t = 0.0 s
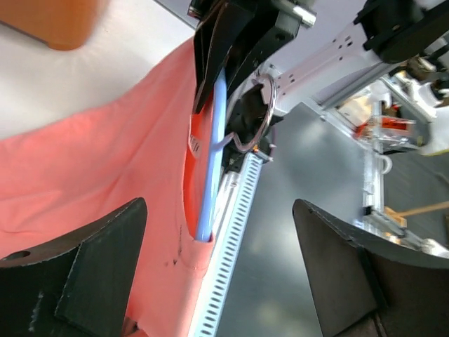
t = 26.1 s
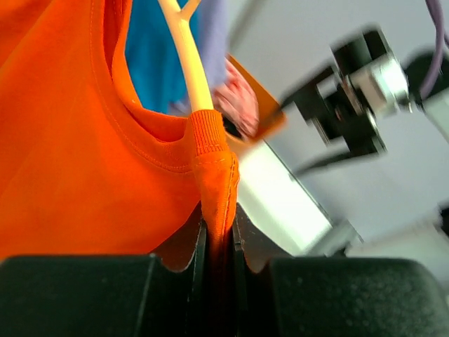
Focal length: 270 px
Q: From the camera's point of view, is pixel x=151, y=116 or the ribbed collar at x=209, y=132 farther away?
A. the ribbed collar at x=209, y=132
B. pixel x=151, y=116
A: B
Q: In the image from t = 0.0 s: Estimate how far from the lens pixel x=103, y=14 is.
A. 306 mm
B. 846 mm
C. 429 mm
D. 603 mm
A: D
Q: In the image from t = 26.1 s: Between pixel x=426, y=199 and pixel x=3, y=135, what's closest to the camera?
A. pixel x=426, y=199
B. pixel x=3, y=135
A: B
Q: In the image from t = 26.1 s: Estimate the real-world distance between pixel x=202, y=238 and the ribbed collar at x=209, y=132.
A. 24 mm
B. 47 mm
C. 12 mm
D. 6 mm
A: B
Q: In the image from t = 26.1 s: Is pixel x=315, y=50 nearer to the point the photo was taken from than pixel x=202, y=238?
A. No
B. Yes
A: A
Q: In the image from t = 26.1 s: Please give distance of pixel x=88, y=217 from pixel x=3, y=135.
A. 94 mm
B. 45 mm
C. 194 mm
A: A
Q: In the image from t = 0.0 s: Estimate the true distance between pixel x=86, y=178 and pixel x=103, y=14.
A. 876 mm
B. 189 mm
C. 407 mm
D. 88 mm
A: C
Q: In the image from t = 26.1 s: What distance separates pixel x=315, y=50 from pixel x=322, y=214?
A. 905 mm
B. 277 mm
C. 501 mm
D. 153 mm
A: C
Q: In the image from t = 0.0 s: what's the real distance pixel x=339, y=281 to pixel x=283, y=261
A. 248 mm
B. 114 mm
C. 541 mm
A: C
